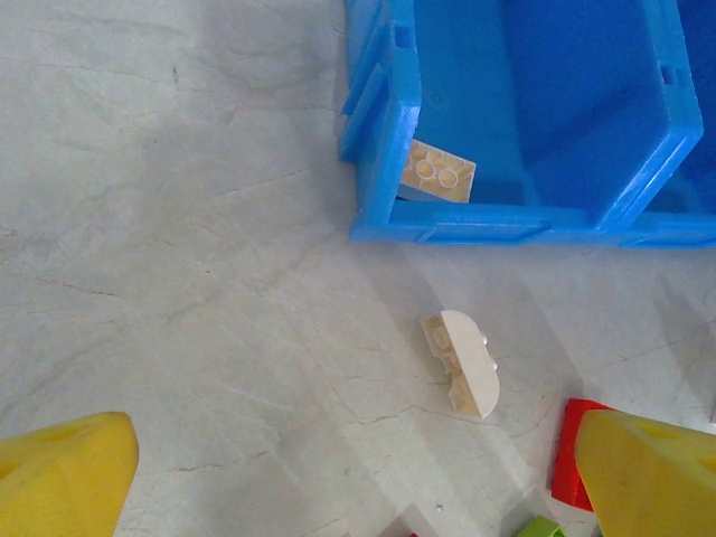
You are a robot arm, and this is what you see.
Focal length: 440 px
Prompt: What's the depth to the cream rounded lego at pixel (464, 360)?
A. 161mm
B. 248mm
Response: B. 248mm

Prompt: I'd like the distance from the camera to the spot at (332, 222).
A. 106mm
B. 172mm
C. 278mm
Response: C. 278mm

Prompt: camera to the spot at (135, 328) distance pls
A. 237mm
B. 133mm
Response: A. 237mm

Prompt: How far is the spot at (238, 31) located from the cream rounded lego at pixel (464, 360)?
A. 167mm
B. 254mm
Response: B. 254mm

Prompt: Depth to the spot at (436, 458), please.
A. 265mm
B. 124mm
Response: A. 265mm

